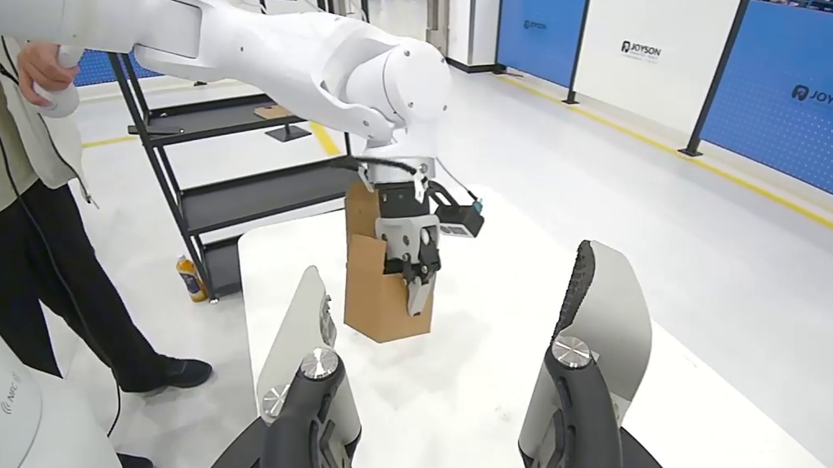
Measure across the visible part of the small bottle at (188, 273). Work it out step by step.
Real size ≈ 18.4 cm
Endpoints: (181, 258), (202, 301)
Size in pixels = √((202 - 181)² + (301 - 258)²) = 48 px
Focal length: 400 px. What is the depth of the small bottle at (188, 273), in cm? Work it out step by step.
Depth = focal length · real size / size in pixels = 400 · 18.4 / 48 = 153.3 cm
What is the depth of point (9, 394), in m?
0.288
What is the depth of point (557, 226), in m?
2.025
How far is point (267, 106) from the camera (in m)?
1.446
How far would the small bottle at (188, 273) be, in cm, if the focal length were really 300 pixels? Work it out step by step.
Depth = focal length · real size / size in pixels = 300 · 18.4 / 48 = 115.0 cm
